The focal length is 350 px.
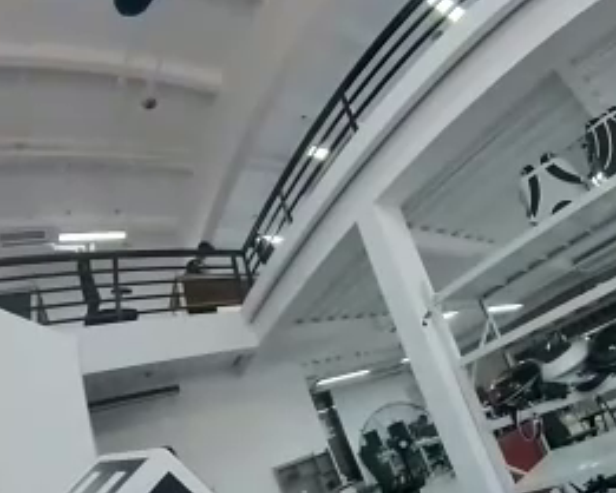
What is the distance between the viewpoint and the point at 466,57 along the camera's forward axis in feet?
6.078

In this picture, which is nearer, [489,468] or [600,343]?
[600,343]

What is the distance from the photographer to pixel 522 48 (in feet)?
5.087

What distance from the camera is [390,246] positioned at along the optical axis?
2300mm

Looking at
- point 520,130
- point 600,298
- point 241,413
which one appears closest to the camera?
point 600,298

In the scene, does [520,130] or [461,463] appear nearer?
[461,463]

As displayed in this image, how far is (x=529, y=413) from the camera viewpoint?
1382mm

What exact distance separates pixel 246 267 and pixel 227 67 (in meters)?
3.060

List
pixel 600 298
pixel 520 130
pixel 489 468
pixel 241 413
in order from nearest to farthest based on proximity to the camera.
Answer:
pixel 600 298, pixel 489 468, pixel 520 130, pixel 241 413

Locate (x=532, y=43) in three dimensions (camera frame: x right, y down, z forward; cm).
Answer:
(96.1, -108.2, 150.5)

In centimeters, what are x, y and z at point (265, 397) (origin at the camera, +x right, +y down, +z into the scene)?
(-71.4, 208.9, 513.3)

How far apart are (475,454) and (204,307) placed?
3643 millimetres

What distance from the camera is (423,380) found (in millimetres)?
1976

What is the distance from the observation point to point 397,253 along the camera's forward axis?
2.295 metres

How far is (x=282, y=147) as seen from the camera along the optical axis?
275.77 inches

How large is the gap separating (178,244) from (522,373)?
294.09 inches

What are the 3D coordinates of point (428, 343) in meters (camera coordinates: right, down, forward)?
(0.669, 0.550, 1.958)

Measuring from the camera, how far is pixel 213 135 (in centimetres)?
605.1

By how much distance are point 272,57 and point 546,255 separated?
12.945 ft

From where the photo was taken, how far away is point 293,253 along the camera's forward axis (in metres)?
3.384

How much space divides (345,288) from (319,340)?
4.548ft

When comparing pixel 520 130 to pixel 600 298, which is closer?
pixel 600 298

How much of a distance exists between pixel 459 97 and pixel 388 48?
4.481 feet
